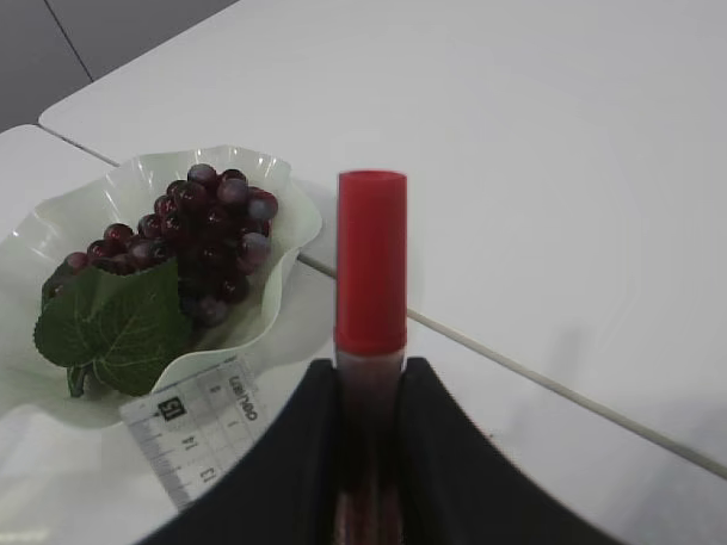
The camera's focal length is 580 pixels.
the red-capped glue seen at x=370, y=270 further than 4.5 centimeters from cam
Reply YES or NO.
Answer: YES
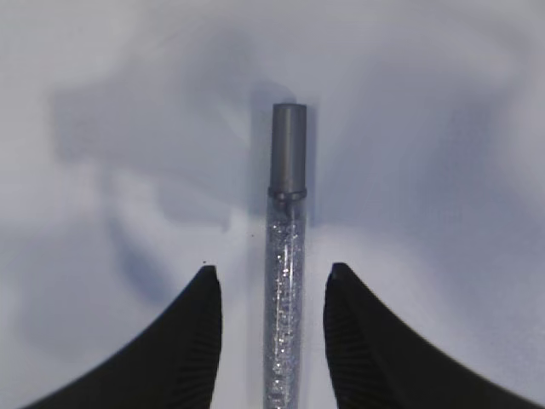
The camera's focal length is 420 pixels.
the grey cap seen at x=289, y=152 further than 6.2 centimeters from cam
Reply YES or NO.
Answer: YES
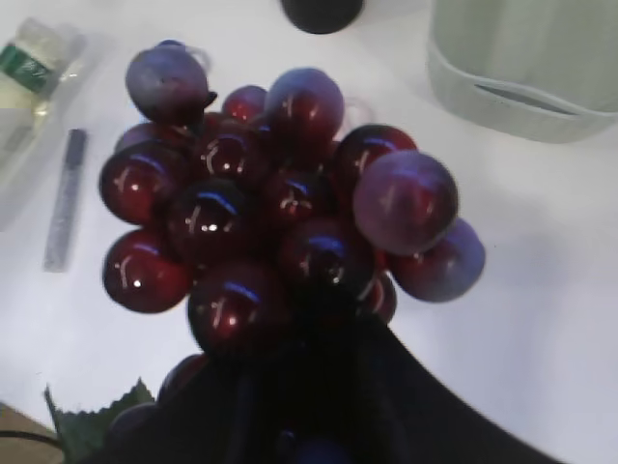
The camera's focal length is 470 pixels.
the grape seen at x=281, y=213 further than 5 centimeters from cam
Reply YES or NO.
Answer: YES
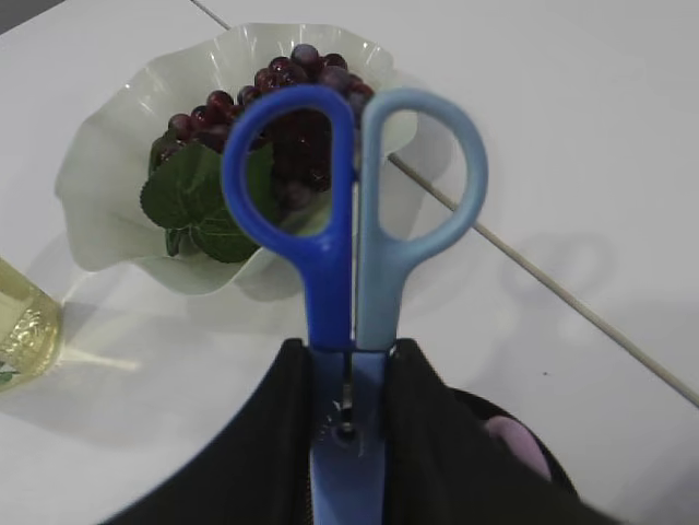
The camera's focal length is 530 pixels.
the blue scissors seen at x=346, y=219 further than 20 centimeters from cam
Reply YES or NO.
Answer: NO
